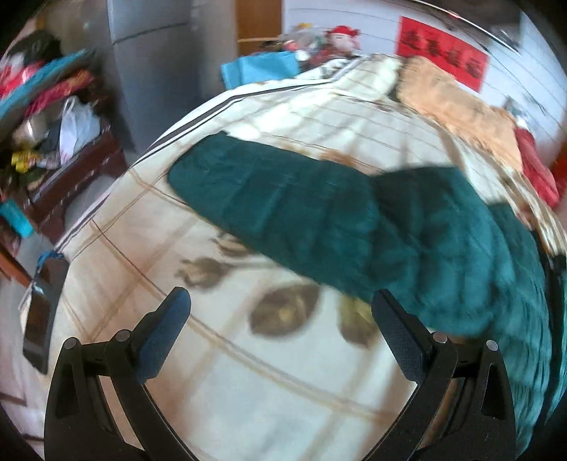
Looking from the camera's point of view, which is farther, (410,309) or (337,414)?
(410,309)

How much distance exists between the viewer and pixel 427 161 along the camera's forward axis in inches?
12.73

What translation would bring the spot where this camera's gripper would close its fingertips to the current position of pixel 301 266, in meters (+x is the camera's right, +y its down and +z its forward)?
(0.018, -0.005, 0.058)

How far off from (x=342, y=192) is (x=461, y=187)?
0.133 metres

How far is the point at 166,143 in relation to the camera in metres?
0.315

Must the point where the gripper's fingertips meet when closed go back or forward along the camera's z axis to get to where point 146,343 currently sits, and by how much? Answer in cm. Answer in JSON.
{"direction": "back", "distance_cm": 6.8}

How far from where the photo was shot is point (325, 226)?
0.643ft

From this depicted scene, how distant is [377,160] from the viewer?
312 mm

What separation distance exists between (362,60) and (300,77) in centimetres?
36.2

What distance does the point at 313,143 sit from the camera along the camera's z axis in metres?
0.334

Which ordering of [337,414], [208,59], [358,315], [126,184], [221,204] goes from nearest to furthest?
[337,414]
[358,315]
[221,204]
[126,184]
[208,59]

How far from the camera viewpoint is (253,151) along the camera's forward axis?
0.265m

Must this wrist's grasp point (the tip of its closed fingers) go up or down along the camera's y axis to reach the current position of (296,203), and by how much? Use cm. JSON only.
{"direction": "up", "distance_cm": 6.3}

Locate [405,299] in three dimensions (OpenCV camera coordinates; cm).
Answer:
(10.2, 5.5, 15.1)

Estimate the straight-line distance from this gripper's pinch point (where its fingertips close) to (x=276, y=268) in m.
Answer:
0.068

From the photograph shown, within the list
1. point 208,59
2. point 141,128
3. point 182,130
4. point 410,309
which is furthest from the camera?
point 208,59

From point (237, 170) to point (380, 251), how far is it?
17.7 centimetres

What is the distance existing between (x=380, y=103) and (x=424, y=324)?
71.5cm

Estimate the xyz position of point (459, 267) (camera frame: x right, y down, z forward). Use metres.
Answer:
(0.158, 0.031, 0.142)

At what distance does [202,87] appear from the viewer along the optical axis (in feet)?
4.298

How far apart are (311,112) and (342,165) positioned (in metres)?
0.235

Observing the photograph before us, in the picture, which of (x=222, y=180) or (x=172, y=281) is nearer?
(x=172, y=281)

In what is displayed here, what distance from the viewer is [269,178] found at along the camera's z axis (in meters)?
0.236

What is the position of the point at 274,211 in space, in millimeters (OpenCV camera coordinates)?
(-6, -20, 211)

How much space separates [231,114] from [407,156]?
1.114 feet

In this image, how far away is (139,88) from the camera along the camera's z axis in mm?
843

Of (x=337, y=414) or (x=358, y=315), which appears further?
(x=358, y=315)
